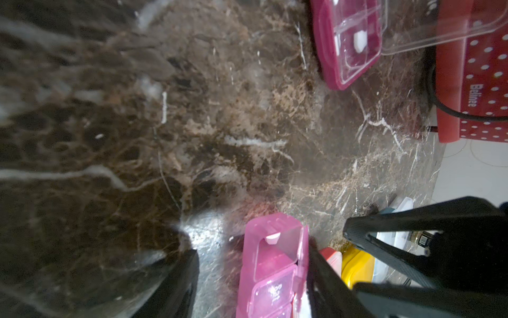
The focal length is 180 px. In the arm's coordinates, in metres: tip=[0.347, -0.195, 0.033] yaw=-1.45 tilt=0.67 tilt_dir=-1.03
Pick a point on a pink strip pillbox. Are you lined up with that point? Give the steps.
Pink strip pillbox: pixel (272, 264)
Where the gripper would land if lowered vertically: (244, 252)
Error right in the picture ≈ 0.016 m
Error up in the picture ≈ -0.012 m
Picture right, in the arm's axes = (cos(yaw), sin(yaw)) = (cos(-1.45), sin(-1.45)) = (0.121, -0.993)
Picture up, in the arm's axes = (-sin(yaw), cos(yaw)) = (0.993, 0.121)
Move = error right * picture right + error up * picture up = 0.016 * (0.121, -0.993) + (-0.012) * (0.993, 0.121) = (-0.010, -0.017) m
Goal = tip + move = (0.347, -0.195) + (-0.010, -0.017) = (0.337, -0.212) m
Distance to move = sqrt((-0.010)^2 + (-0.017)^2) = 0.01972 m
Lined up (within 0.02 m)? 0.01972 < 0.02, so yes
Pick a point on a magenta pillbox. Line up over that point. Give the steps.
Magenta pillbox: pixel (349, 41)
Where the gripper would land if lowered vertically: (244, 252)
Error right in the picture ≈ 0.098 m
Error up in the picture ≈ 0.121 m
Picture right, in the arm's axes = (cos(yaw), sin(yaw)) = (cos(-1.45), sin(-1.45)) = (0.121, -0.993)
Picture up, in the arm's axes = (-sin(yaw), cos(yaw)) = (0.993, 0.121)
Move = error right * picture right + error up * picture up = 0.098 * (0.121, -0.993) + 0.121 * (0.993, 0.121) = (0.132, -0.083) m
Goal = tip + move = (0.347, -0.195) + (0.132, -0.083) = (0.479, -0.278) m
Distance to move = sqrt(0.132^2 + (-0.083)^2) = 0.156 m
Lined up already (within 0.02 m)? 0.156 >= 0.02, so no
